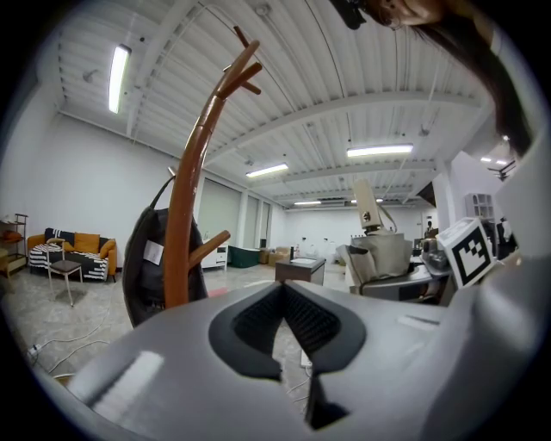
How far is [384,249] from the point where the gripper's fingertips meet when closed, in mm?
133

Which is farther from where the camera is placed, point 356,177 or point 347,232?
point 347,232

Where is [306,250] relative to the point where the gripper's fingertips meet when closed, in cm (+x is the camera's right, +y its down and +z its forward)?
(118.7, 131.1, 513.7)

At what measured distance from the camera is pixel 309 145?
7.837ft

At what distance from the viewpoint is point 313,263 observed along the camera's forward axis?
1.61m

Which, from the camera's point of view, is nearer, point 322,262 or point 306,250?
point 322,262

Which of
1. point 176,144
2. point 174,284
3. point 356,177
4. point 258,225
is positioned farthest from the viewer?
point 258,225

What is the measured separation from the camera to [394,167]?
235.4cm

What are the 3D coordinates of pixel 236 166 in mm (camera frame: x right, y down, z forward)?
(-1162, -1414, 3354)

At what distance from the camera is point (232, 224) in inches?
161.61

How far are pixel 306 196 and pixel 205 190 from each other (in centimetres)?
351.5

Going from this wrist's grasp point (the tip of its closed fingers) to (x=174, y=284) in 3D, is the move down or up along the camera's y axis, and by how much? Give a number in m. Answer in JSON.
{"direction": "down", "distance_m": 0.031}

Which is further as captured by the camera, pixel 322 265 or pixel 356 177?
pixel 356 177

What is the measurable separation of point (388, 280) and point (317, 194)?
496.4 cm

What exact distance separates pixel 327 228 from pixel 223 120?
4.84 m

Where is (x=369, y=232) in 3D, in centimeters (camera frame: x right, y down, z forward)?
(13.4, 2.3, 16.7)

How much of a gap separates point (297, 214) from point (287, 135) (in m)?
3.70

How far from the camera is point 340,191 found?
4.45 m

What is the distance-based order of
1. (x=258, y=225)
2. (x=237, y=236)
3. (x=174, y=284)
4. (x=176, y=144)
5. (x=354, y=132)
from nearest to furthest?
1. (x=174, y=284)
2. (x=354, y=132)
3. (x=176, y=144)
4. (x=237, y=236)
5. (x=258, y=225)

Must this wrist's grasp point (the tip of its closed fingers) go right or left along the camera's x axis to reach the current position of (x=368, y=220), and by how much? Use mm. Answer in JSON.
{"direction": "right", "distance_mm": 135}

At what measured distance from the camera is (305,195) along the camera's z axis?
492.0 centimetres

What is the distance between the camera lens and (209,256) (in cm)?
285.1

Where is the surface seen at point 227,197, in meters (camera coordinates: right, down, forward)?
(-1.610, -0.637, 3.937)

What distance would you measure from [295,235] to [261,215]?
1.71m

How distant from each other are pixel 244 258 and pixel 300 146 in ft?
10.72

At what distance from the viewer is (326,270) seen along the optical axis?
3.83 meters

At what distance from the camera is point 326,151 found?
247.7cm
